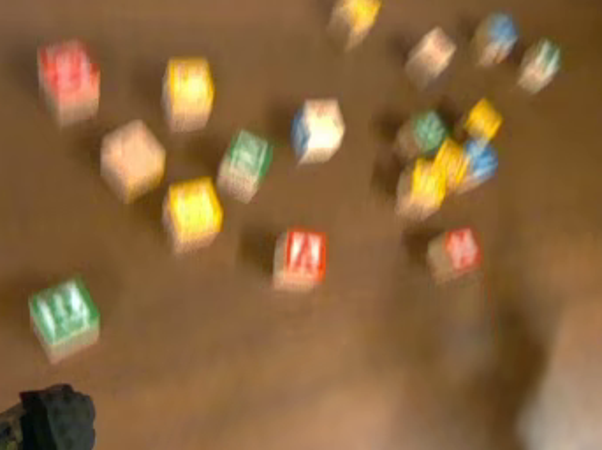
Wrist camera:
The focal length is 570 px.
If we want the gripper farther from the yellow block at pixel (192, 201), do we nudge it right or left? right
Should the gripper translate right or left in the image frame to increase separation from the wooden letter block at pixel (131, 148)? right
